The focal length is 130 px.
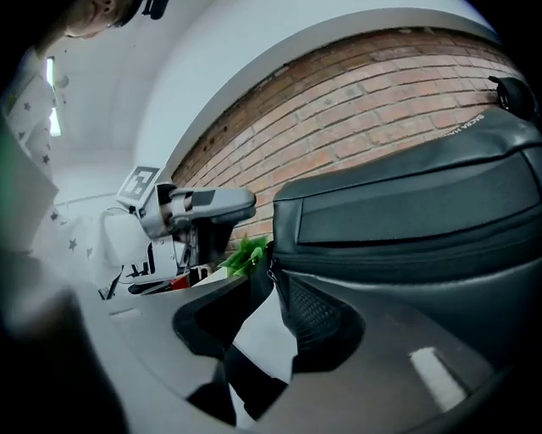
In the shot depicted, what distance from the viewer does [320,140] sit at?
364 mm

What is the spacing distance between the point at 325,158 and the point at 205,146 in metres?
0.654

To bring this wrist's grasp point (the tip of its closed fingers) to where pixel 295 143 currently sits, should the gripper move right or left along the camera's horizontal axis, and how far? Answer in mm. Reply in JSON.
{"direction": "right", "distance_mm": 93}

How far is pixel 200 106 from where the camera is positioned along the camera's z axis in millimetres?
412

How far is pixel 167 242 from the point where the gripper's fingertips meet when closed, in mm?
117

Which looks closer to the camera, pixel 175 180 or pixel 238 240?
pixel 238 240

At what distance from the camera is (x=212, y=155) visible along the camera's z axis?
24.62 inches

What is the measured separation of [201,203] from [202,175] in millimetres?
688

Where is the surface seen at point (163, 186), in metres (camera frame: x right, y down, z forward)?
(-0.126, -0.034, 0.122)

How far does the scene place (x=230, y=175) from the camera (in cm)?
58.2

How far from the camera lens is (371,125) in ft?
0.901

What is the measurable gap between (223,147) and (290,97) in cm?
38.5

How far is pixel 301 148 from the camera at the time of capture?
0.400m

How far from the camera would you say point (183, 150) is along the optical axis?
63.4 cm

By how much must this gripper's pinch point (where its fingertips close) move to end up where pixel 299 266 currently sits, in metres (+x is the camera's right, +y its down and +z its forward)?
(0.035, -0.003, 0.009)

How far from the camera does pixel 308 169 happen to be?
40.4 centimetres

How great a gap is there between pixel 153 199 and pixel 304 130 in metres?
0.453

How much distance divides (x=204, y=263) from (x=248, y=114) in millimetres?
588

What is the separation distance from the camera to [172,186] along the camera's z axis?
0.129 meters

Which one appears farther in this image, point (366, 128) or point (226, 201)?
point (366, 128)

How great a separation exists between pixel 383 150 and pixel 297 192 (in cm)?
36.3

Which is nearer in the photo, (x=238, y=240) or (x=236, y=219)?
(x=236, y=219)

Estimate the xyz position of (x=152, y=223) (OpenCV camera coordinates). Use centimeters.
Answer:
(-13.0, 1.0, 11.0)

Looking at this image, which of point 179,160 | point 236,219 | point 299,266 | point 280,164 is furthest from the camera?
point 179,160

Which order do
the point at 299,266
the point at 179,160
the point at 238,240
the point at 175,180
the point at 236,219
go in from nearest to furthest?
the point at 299,266 < the point at 236,219 < the point at 238,240 < the point at 179,160 < the point at 175,180

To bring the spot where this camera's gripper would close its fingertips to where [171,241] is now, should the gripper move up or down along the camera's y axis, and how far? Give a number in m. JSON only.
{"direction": "up", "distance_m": 0.022}

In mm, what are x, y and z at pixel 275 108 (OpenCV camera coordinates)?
(20, -410, 407)
